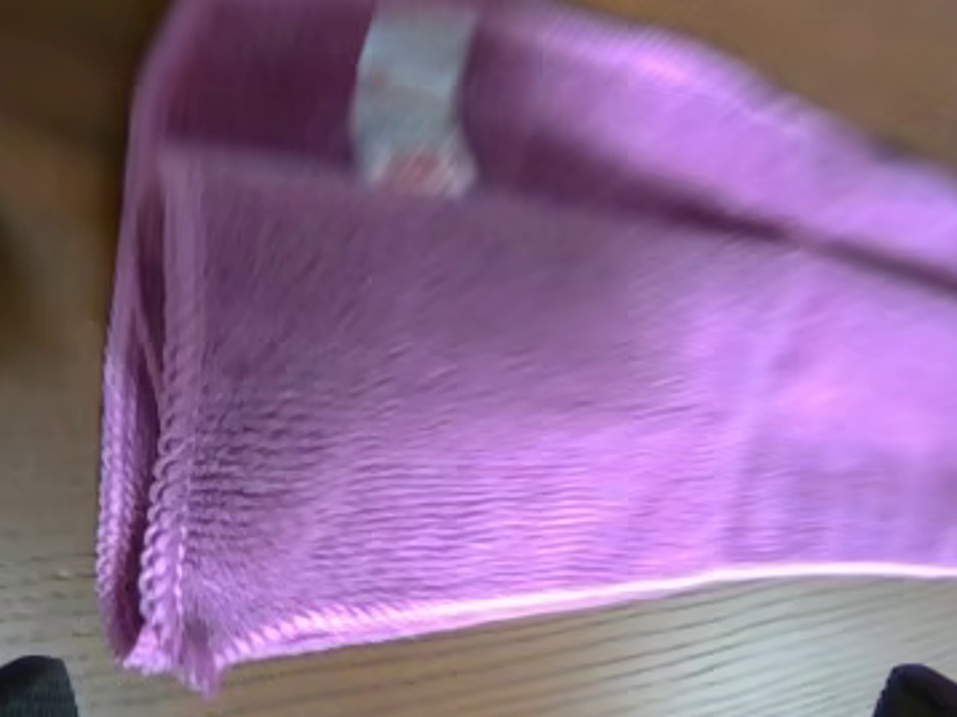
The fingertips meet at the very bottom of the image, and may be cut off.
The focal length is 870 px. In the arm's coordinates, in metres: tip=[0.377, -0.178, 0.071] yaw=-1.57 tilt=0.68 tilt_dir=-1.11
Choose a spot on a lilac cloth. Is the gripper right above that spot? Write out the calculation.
Lilac cloth: pixel (661, 370)
Going straight down, the gripper lands at: (301, 592)
Error right in the picture ≈ 0.075 m
Error up in the picture ≈ 0.027 m
Picture right, in the arm's axes = (cos(yaw), sin(yaw)) = (cos(-1.57), sin(-1.57)) = (0.001, -1.000)
Picture up, in the arm's axes = (-sin(yaw), cos(yaw)) = (1.000, 0.001)
Move = error right × picture right + error up × picture up = 0.075 × (0.001, -1.000) + 0.027 × (1.000, 0.001) = (0.027, -0.075) m
Goal = tip + move = (0.377, -0.178) + (0.027, -0.075) = (0.404, -0.253) m
Length of the move = √(0.027² + (-0.075)²) = 0.080 m
Lined up (within 0.02 m)? 0.080 ≥ 0.02, so no
